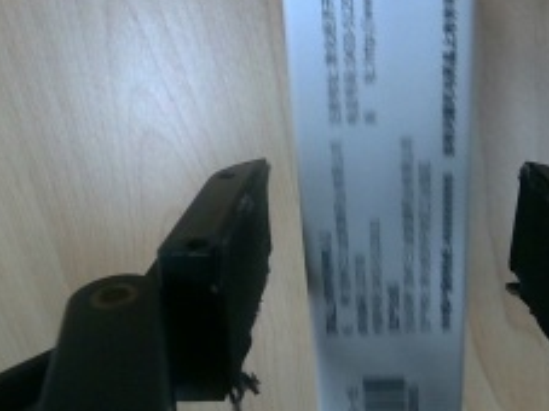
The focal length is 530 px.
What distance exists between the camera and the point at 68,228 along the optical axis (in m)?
0.20

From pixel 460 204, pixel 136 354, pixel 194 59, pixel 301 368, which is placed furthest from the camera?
pixel 301 368

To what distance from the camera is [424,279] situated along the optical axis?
0.306 feet

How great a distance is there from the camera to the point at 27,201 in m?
0.20

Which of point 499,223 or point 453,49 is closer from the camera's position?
point 453,49

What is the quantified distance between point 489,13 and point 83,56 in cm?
13.3

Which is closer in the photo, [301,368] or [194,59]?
[194,59]

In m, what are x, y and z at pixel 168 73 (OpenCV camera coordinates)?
(-0.034, -0.044, 0.178)

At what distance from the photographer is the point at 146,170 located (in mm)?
192

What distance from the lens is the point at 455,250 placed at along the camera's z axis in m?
0.09

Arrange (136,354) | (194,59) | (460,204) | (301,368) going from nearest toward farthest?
(136,354), (460,204), (194,59), (301,368)

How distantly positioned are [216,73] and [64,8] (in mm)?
51

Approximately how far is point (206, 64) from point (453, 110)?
11.1 cm

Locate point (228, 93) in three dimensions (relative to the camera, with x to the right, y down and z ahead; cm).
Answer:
(-1.5, -3.8, 17.8)

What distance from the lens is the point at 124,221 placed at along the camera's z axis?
20.1cm

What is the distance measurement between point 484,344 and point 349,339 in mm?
133

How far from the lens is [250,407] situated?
23.1cm

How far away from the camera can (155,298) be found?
0.07 metres

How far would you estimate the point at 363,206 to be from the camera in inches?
3.51

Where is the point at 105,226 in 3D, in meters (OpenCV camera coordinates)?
(-0.061, 0.007, 0.203)

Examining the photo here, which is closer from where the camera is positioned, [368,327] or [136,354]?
[136,354]

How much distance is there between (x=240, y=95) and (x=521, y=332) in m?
0.14

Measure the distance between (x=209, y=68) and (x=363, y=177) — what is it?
4.08 inches
